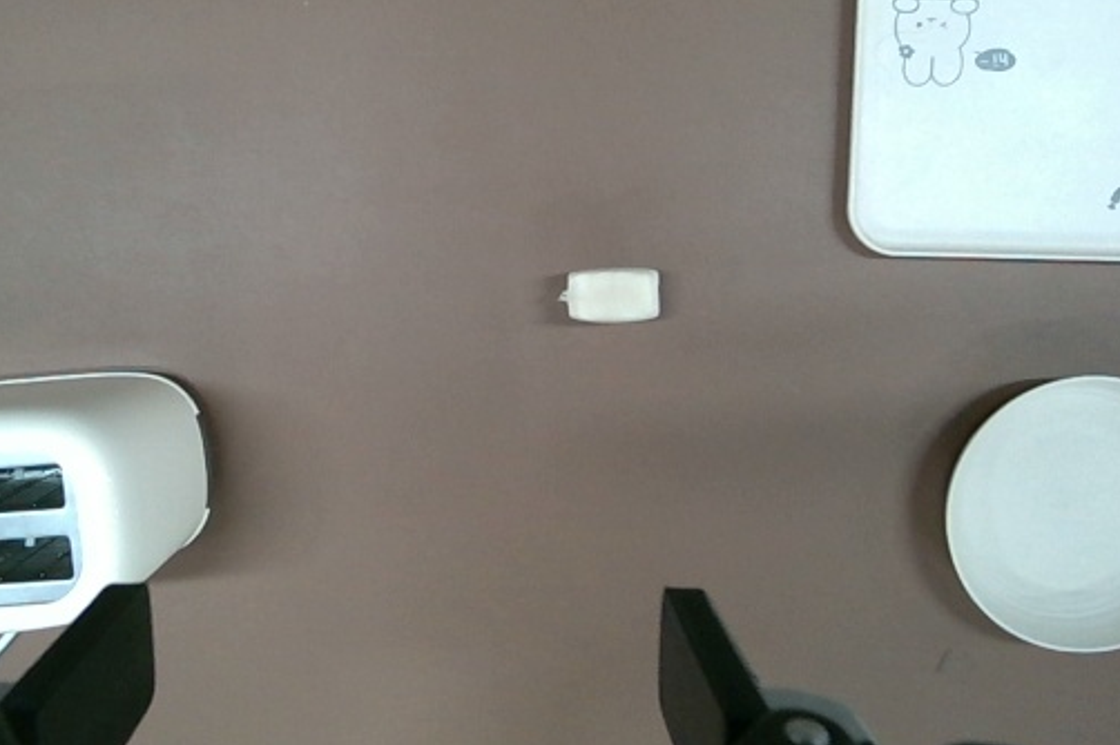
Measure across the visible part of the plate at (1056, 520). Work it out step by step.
Actual size: about 19.5 cm
Opposite edges: (1056, 382), (1056, 647)
Size in the image = 647 - 382 = 265 px
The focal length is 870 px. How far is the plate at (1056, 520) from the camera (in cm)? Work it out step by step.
Distance from the camera = focal length * actual size / size in the image = 870 * 19.5 / 265 = 64.0 cm
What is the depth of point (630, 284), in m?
0.599
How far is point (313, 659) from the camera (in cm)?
65.6
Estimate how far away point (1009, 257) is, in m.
0.622
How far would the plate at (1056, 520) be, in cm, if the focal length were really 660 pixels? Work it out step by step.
Distance from the camera = focal length * actual size / size in the image = 660 * 19.5 / 265 = 48.6 cm
